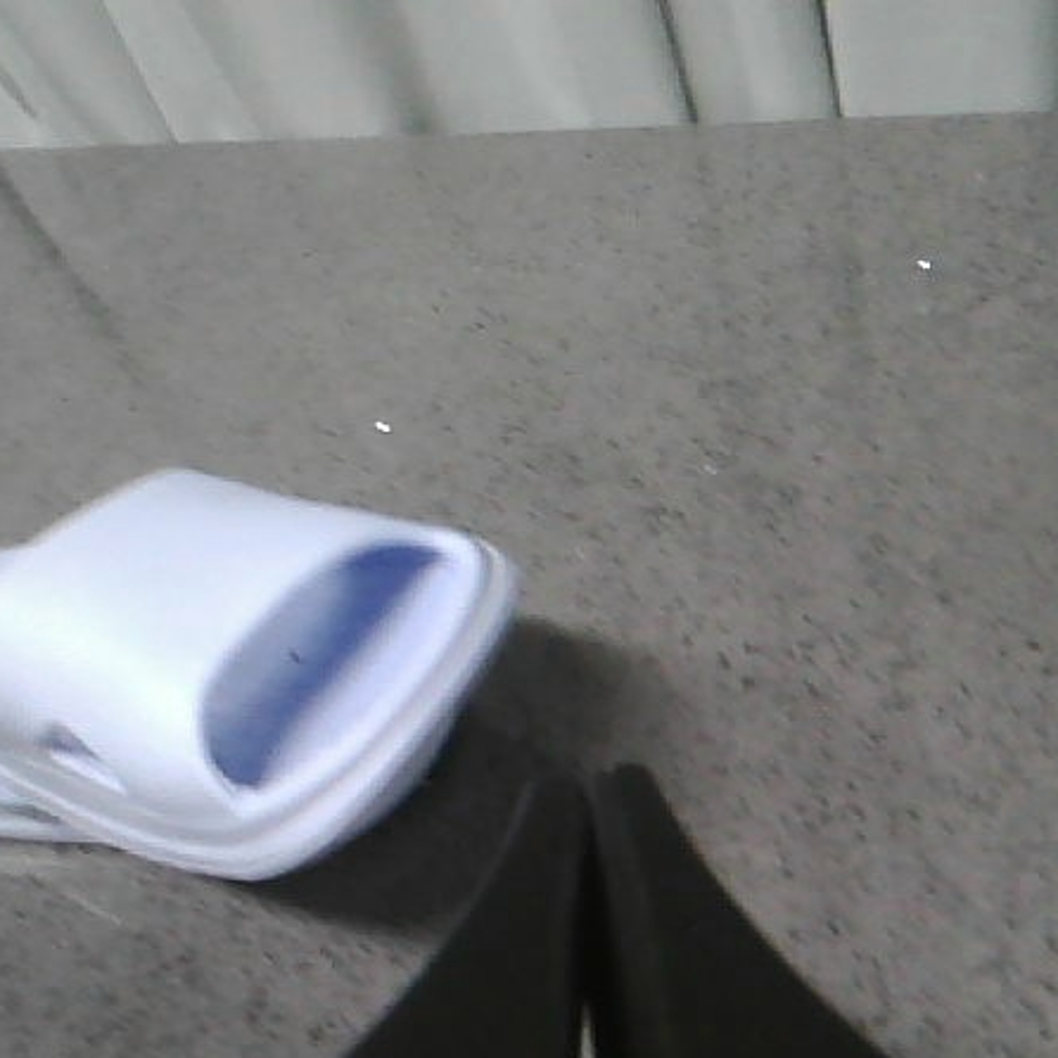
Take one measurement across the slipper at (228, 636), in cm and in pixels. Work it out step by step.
Actual size ≈ 9.1 cm
Edge pixels: (176, 864), (261, 492)
Size in the image = √((261 − 176)² + (864 − 492)²) = 382 px
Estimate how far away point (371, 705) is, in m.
0.233
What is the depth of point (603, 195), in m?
0.539
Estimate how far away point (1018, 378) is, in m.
0.371
